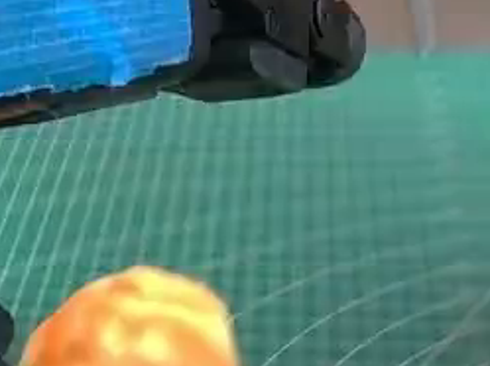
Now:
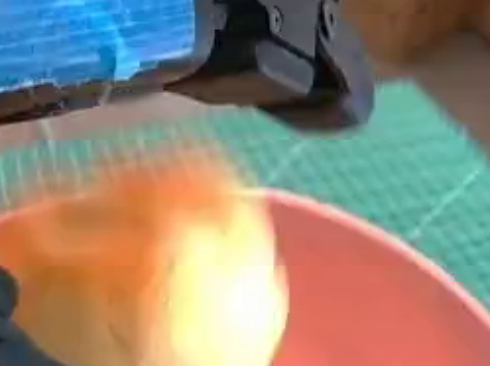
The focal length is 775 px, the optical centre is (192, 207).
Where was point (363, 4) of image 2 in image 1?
out of view
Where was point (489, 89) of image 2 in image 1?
out of view
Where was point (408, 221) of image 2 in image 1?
out of view
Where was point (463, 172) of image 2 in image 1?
out of view
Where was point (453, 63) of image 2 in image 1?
out of view
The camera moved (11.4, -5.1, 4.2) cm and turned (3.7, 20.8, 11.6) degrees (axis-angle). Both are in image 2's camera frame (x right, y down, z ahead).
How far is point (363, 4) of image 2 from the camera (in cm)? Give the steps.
In image 1: out of view, so can't triangulate
Depth ≈ 184.5 cm
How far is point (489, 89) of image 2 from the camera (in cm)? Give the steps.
In image 1: out of view, so can't triangulate
Depth ≈ 173.0 cm
